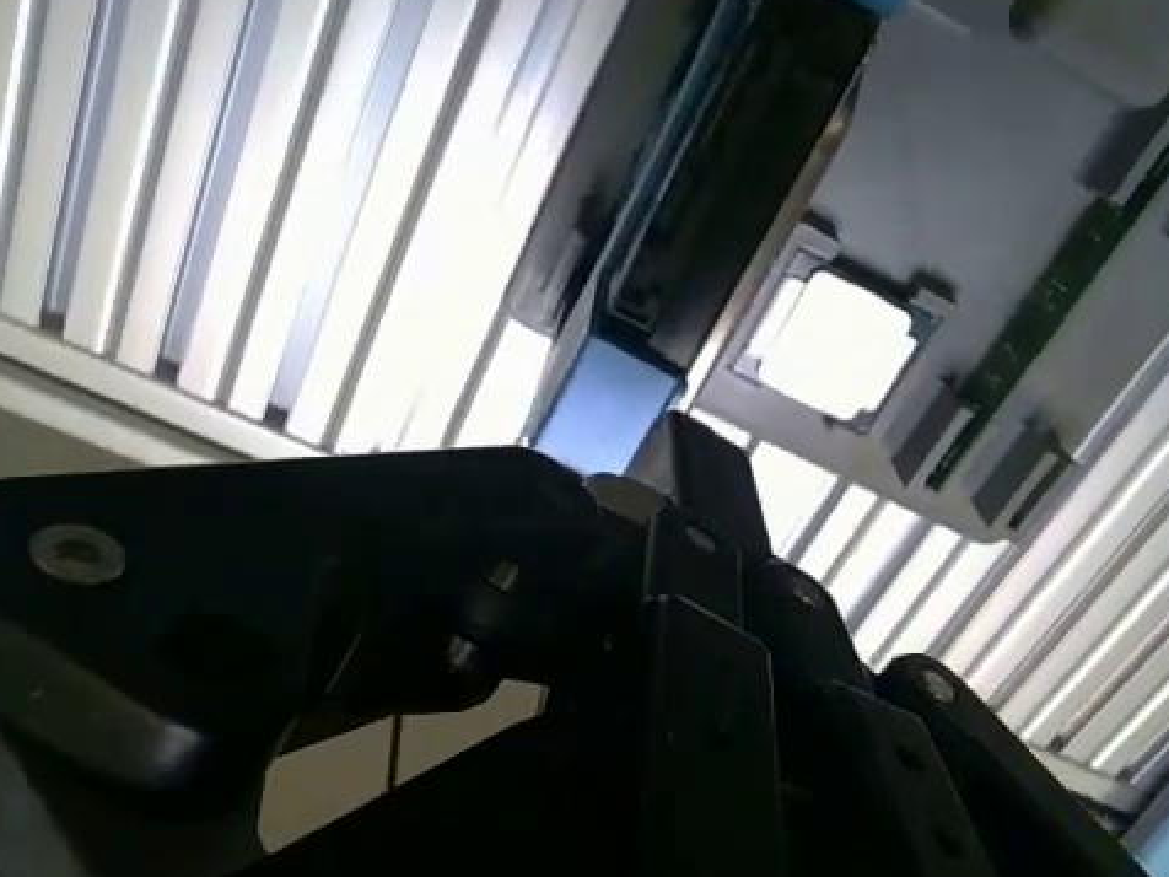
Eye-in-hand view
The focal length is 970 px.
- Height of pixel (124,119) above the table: 0.0 cm
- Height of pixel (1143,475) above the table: 0.0 cm
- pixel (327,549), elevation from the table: 25.0 cm
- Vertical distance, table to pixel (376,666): 24.6 cm
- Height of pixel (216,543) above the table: 25.4 cm
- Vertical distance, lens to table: 32.3 cm
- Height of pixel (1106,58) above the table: 14.0 cm
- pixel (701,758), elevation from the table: 26.4 cm
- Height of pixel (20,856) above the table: 27.7 cm
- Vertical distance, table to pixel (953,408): 2.7 cm
